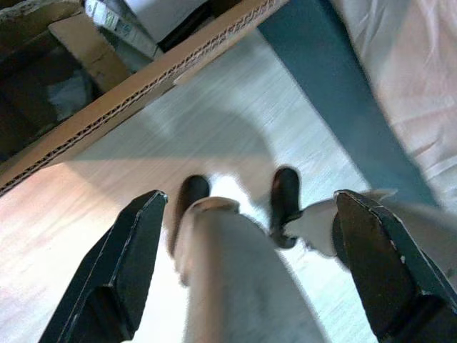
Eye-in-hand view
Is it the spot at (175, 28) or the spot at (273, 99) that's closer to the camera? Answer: the spot at (175, 28)
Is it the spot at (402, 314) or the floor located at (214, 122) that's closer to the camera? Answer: the spot at (402, 314)
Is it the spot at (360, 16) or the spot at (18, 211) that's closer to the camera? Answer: the spot at (360, 16)
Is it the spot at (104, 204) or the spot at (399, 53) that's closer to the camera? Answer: the spot at (399, 53)
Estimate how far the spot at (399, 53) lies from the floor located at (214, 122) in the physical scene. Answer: 13.5 inches
